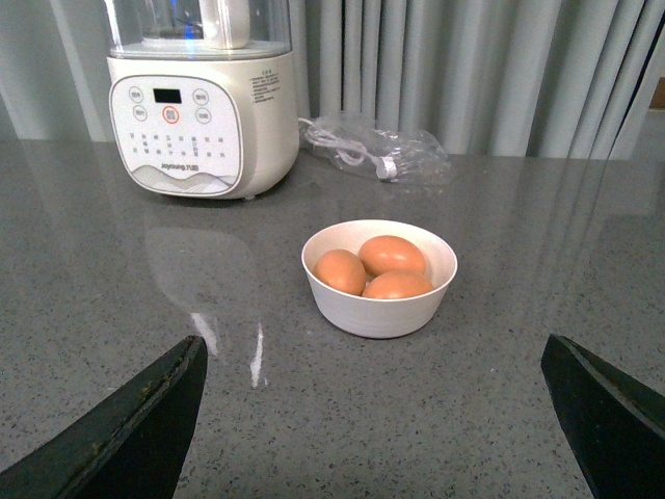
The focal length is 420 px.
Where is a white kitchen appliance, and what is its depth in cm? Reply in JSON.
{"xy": [202, 98], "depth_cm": 42.4}
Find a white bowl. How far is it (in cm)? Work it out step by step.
Pixel: (368, 317)
Edge pixels: (308, 279), (452, 279)
Size in the image = 452 - 308 = 144 px
Physical size ≈ 10.5 cm
Distance = focal length * physical size / size in the image = 420 * 10.5 / 144 = 30.6 cm
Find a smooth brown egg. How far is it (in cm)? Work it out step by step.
Pixel: (338, 269)
Edge pixels: (319, 259), (365, 281)
Size in the image = sqrt((365 - 319)^2 + (281 - 259)^2) = 51 px
Physical size ≈ 4.0 cm
Distance = focal length * physical size / size in the image = 420 * 4.0 / 51 = 32.9 cm
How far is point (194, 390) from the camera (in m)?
0.09
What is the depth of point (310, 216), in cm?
48.7
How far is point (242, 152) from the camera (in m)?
0.45
